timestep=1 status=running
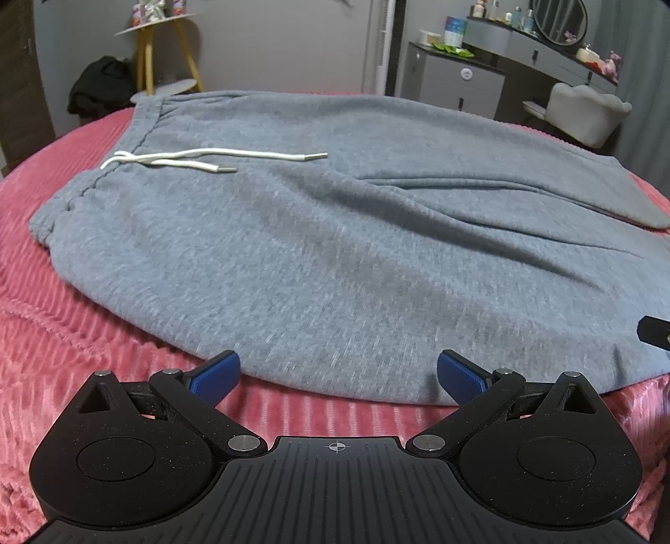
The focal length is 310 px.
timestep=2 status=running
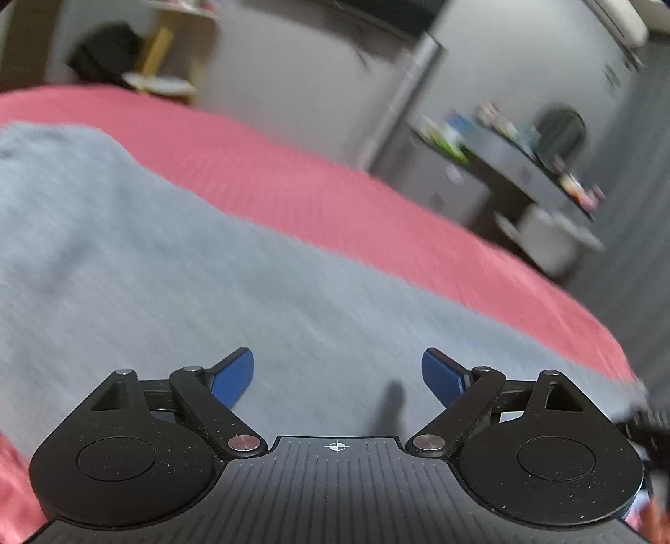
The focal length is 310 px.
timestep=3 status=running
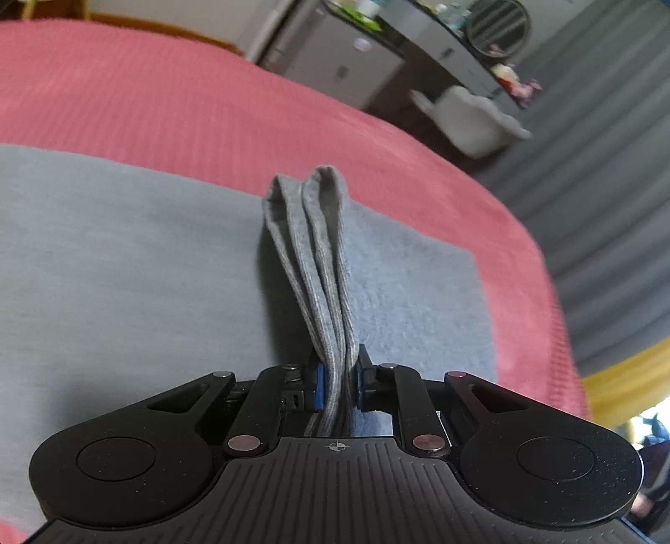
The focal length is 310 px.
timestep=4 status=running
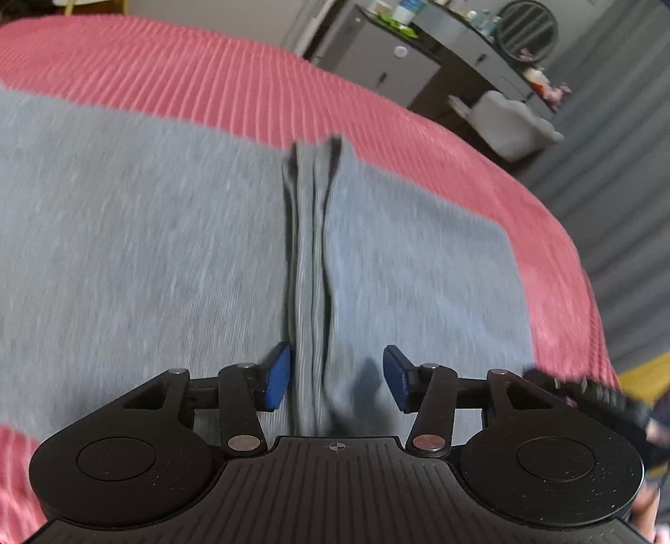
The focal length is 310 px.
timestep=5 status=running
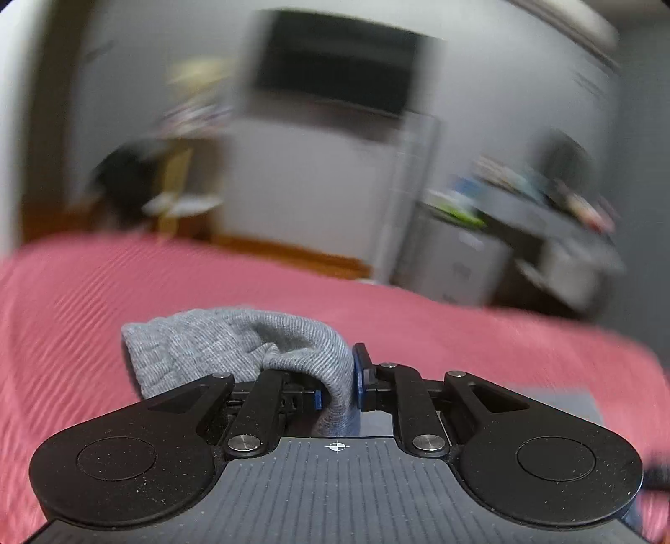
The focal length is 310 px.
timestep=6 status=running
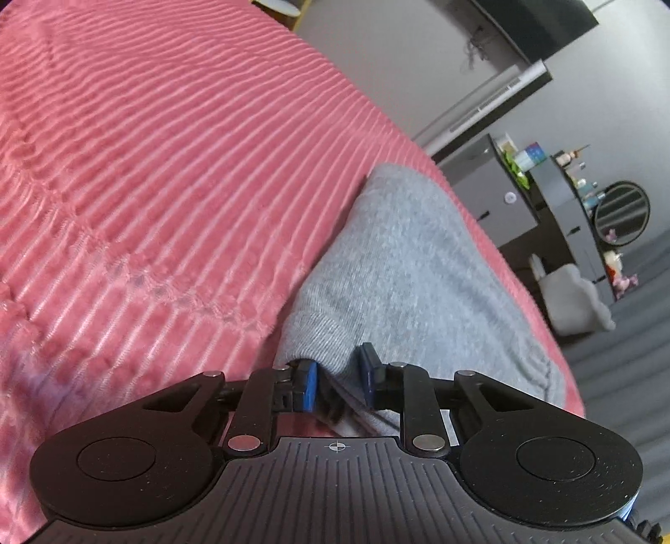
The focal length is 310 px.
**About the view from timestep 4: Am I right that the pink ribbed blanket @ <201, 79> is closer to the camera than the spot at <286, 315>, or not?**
no

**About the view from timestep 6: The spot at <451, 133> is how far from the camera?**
About 1289 mm.

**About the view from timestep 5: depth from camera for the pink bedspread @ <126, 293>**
I'd say 397 mm.

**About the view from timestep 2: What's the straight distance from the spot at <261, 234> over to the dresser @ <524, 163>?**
Approximately 1480 mm.

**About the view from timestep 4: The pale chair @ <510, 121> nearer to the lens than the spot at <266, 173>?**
no

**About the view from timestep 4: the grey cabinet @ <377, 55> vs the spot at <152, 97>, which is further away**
The grey cabinet @ <377, 55> is further.

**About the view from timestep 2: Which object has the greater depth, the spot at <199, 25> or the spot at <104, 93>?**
The more distant is the spot at <199, 25>.

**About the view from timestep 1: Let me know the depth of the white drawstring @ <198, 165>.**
Around 273 mm.

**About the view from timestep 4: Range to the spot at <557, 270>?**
The depth is 510 mm.

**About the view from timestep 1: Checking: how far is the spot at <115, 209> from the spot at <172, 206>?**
My estimate is 57 mm.

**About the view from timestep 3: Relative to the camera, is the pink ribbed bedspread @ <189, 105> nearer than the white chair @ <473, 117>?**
yes

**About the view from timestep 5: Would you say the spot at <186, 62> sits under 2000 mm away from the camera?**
yes

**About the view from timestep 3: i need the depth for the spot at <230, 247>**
Close to 186 mm.

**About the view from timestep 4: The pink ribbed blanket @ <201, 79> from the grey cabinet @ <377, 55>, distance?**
1121 mm

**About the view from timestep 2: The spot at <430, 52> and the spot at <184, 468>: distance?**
Close to 1547 mm.

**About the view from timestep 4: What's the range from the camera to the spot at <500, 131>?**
Looks like 1172 mm.

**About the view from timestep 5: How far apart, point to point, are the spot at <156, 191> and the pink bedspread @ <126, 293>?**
That's roughly 1479 mm.

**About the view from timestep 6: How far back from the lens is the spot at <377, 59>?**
Roughly 1392 mm.

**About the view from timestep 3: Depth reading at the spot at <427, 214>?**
Roughly 419 mm.

